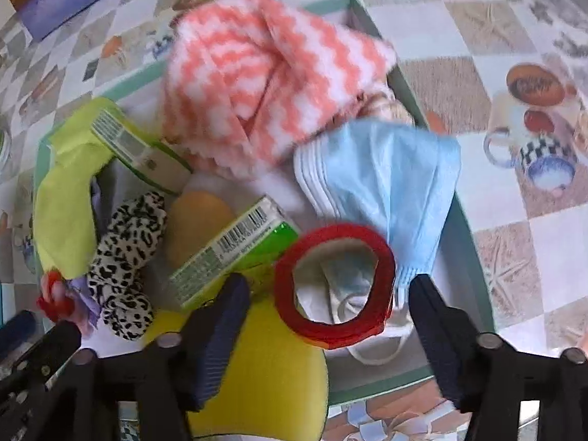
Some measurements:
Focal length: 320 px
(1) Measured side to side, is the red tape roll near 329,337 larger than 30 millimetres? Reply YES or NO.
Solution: YES
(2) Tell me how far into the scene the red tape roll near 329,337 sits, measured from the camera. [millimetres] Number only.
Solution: 115
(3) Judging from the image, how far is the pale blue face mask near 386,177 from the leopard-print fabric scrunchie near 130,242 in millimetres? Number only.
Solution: 135
